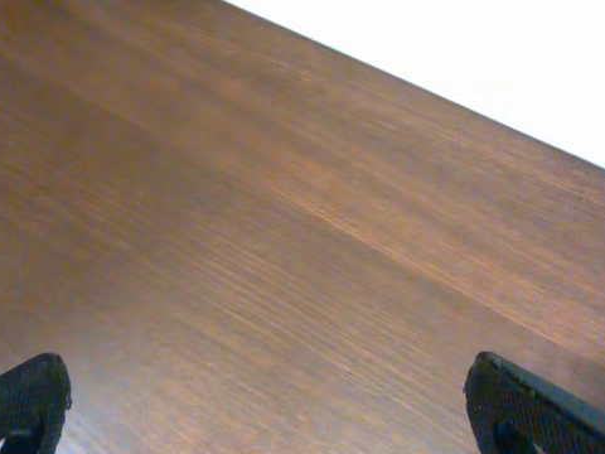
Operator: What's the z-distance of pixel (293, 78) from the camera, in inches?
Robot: 14.9 inches
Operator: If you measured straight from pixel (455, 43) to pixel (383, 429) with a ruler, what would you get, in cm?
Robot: 30.0 centimetres
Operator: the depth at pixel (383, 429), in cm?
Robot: 32.5 centimetres
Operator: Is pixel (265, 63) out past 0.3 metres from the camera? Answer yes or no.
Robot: yes
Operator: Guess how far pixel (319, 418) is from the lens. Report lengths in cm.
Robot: 32.7 centimetres
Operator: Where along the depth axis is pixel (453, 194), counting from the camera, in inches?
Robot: 14.1 inches
